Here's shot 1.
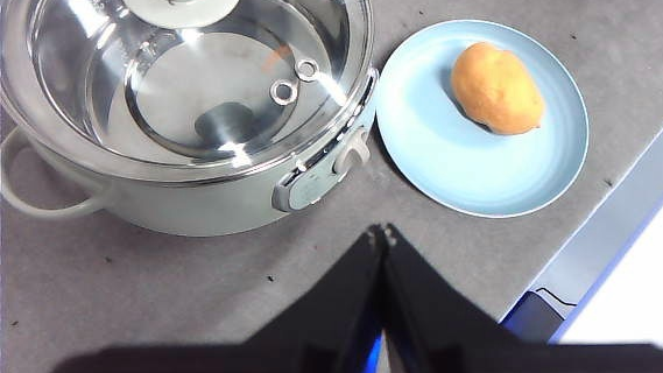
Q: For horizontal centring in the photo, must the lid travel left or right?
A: Right
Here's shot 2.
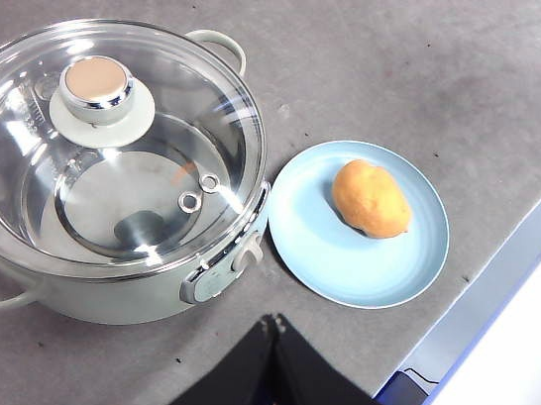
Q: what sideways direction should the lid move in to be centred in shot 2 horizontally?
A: Right
